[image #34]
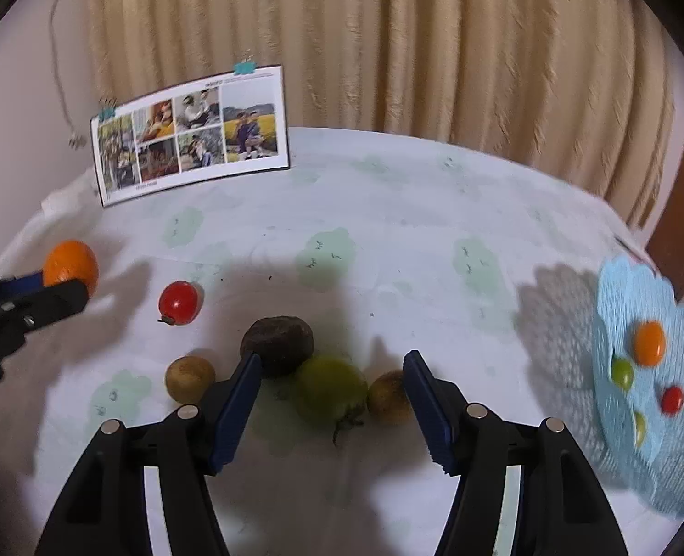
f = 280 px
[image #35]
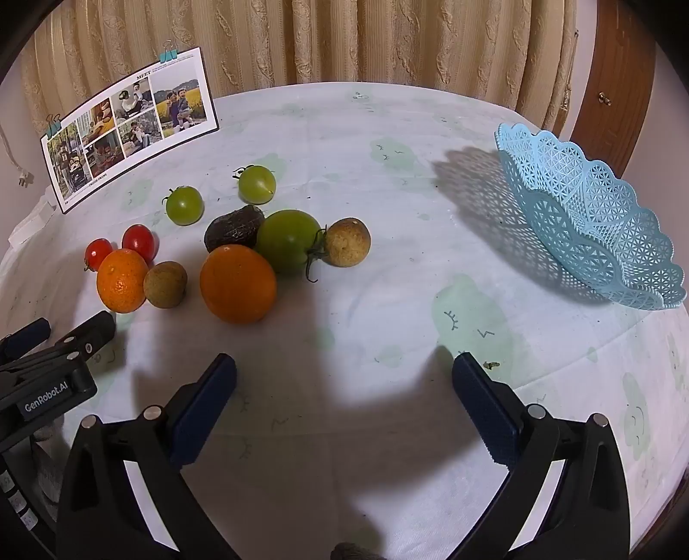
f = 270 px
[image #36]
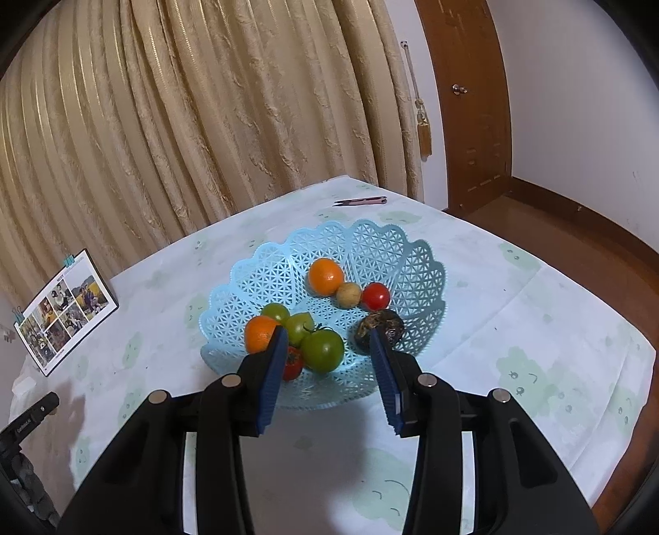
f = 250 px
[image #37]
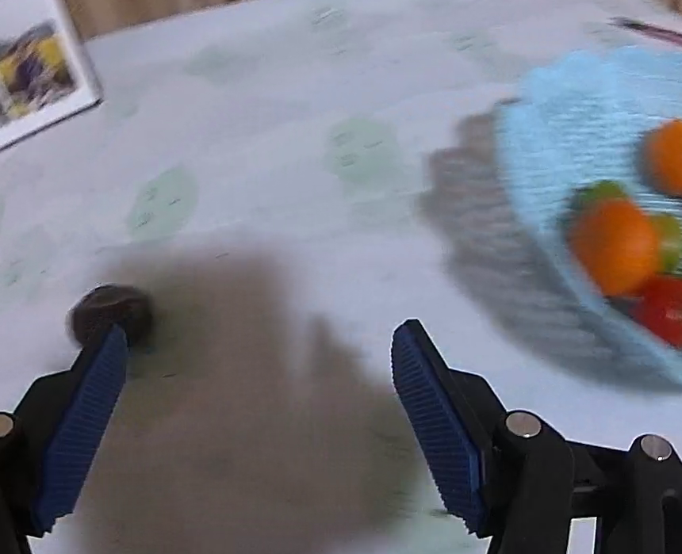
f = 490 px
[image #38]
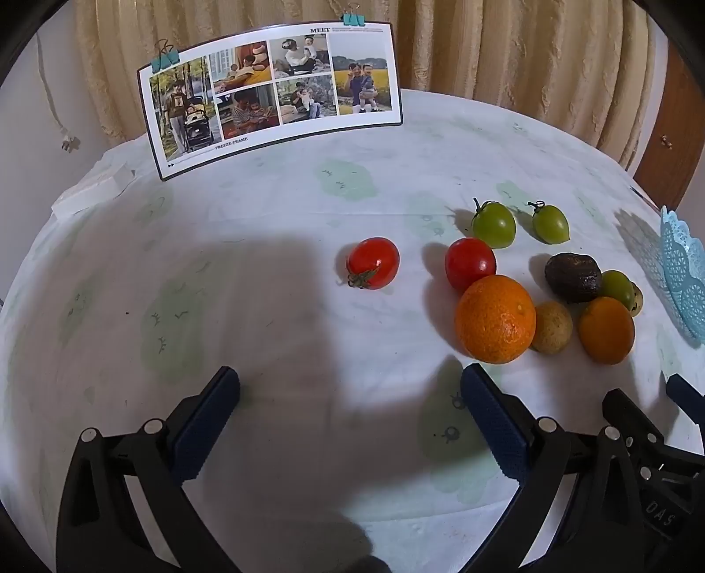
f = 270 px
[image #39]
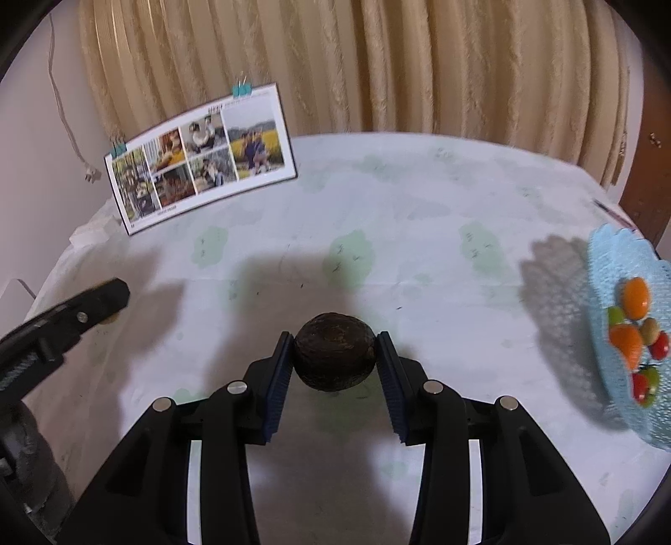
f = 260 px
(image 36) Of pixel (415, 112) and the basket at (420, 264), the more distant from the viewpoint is pixel (415, 112).
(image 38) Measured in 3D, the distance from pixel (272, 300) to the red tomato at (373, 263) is five centimetres.
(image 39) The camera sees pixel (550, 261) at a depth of eighteen centimetres.
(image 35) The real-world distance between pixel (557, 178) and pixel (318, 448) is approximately thirty-two centimetres.
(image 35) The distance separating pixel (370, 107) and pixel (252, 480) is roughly forty-two centimetres.
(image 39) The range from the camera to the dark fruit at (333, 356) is ten centimetres.
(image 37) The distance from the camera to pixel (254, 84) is thirty-five centimetres.
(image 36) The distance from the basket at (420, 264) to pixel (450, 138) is one hundred fifty centimetres.
